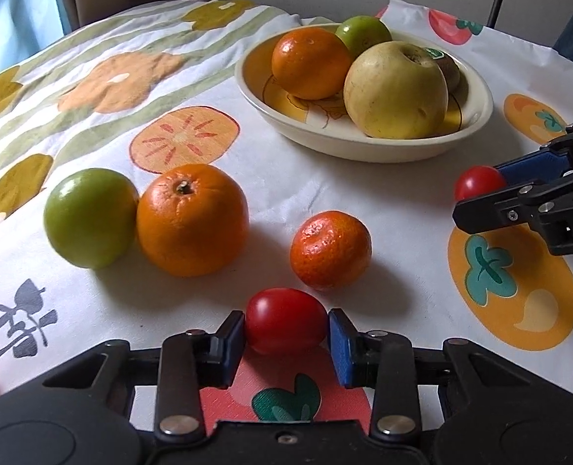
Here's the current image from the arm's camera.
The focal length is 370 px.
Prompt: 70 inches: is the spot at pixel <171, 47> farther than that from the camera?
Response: No.

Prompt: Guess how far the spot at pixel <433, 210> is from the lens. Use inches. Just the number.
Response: 8.4

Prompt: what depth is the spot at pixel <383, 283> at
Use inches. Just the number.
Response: 7.3

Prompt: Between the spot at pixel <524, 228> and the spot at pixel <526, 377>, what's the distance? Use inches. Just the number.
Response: 6.6

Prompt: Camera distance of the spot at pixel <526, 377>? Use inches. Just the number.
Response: 2.8

